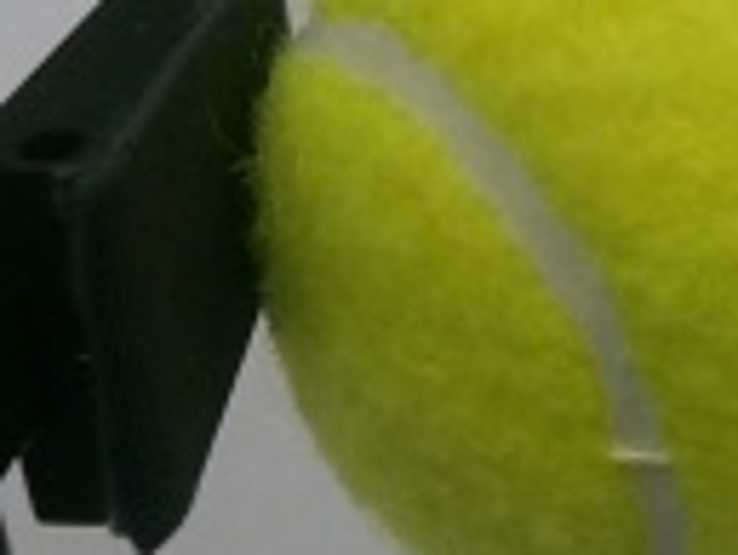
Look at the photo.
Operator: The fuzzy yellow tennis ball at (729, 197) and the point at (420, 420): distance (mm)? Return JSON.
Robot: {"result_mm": 27}
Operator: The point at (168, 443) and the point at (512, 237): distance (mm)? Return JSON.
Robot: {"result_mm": 28}
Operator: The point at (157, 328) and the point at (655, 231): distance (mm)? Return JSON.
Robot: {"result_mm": 34}
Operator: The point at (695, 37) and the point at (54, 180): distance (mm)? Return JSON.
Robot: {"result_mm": 39}
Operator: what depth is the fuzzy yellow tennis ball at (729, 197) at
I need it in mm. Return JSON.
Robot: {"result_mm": 73}
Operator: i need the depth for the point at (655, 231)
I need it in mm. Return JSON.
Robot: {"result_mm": 75}
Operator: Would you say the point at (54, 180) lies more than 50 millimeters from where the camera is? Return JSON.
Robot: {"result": true}
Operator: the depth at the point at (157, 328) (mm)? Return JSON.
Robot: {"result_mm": 87}
